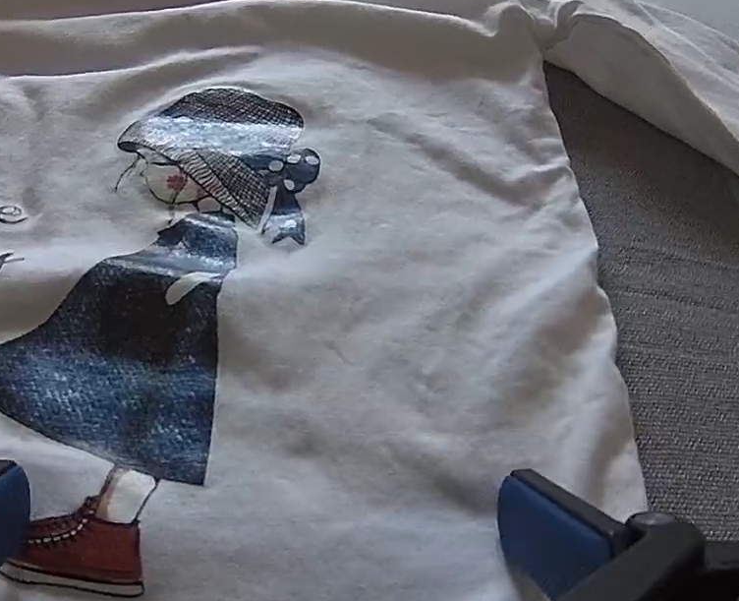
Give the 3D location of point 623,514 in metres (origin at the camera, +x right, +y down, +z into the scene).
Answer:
(0.058, 0.047, 0.152)

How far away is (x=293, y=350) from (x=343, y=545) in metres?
0.054

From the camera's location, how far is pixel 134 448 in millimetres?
159

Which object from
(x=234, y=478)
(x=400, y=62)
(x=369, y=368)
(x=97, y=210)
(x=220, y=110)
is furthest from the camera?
(x=400, y=62)

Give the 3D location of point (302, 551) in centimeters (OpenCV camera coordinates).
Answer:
(-1.3, 5.2, 14.5)

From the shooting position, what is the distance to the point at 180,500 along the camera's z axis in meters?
0.150

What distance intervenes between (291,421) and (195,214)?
3.14 inches

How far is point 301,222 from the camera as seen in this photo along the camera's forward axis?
0.705ft

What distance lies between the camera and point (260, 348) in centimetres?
18.2

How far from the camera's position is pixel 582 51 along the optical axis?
274mm

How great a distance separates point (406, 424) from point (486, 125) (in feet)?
0.427

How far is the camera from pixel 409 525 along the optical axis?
151 mm

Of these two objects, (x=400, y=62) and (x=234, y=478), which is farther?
(x=400, y=62)

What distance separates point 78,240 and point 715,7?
0.381 meters

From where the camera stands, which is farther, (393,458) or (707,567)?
(393,458)

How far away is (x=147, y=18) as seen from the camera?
0.946ft

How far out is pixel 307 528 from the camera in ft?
0.486

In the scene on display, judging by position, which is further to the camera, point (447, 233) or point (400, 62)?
point (400, 62)

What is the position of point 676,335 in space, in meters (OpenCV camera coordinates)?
(0.088, 0.010, 0.196)

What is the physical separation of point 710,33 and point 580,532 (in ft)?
1.061

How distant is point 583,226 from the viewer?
0.717 ft

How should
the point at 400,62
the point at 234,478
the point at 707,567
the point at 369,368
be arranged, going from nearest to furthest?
the point at 707,567 → the point at 234,478 → the point at 369,368 → the point at 400,62

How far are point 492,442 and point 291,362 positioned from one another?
0.173 ft
